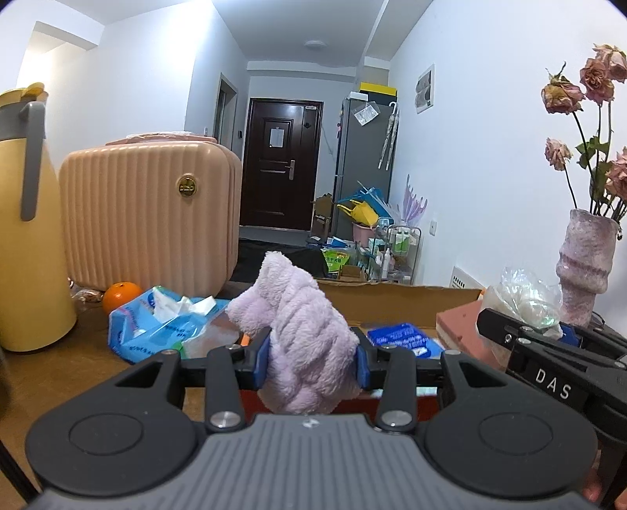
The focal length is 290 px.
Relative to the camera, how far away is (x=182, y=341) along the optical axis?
25.2 centimetres

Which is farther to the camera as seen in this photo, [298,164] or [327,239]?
[298,164]

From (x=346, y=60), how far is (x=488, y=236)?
358.3cm

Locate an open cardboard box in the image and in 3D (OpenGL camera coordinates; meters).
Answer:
[392,296], at (0.111, -0.048, -0.398)

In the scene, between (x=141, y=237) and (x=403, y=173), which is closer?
(x=141, y=237)

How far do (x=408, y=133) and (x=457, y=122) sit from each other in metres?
0.985

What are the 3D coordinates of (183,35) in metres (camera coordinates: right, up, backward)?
(-1.206, 2.125, -1.940)

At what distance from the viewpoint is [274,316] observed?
0.451ft

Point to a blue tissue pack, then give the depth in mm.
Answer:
(164, 326), 262 mm

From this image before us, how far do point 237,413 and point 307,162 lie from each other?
4.681 m

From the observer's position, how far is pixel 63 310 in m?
0.266

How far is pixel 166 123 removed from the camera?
220.0cm

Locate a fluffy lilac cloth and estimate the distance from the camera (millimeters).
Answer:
[297, 329], 123 millimeters

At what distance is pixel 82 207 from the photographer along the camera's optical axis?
337 millimetres

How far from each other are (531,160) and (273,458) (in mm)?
1200

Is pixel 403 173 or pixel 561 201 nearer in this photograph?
pixel 561 201

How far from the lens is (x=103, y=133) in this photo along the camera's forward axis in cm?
217.5

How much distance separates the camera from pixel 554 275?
0.702 meters

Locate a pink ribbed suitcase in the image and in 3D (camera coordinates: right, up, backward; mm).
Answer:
(148,211), at (-221, 68, -347)

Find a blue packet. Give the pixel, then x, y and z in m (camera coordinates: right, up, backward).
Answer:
[399, 337], at (0.085, -0.073, -0.269)

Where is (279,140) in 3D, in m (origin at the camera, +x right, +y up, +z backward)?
(-0.517, 1.927, -4.345)

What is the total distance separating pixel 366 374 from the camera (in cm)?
9.7

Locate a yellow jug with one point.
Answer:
(27, 219)
